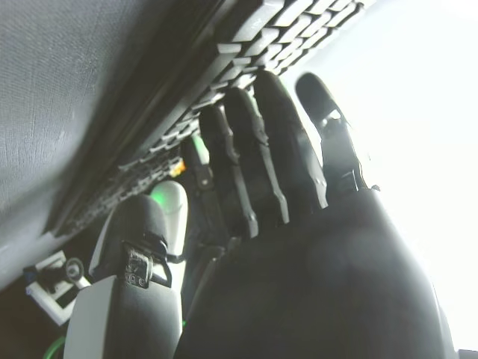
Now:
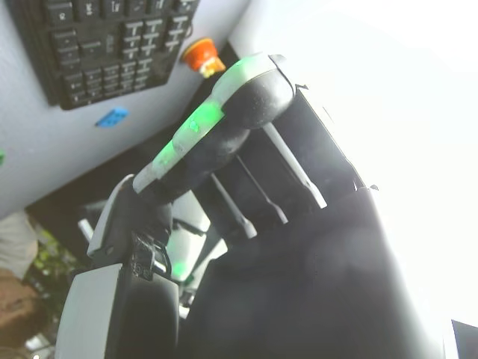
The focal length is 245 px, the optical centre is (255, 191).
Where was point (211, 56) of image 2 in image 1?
[180, 162]
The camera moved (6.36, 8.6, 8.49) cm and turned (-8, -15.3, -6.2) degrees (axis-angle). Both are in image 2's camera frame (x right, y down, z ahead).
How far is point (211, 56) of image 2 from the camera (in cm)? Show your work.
Match in image 1: (180, 162)
Lens distortion: small
Corrected for the turn = (180, 162) rotated by (8, 15.3, 6.2) degrees = (252, 124)
Shift in y = 124 - 56 = 68 px
Pixels from centre = 124 - 191 = -67 px
Depth = (focal length × move down - pixels from centre × move ahead) / shift = (245 × 8.6 - (-67) × 8.49) / 68 = (2107 - (-568.83)) / 68 = 2675.83 / 68 = 39.4 cm
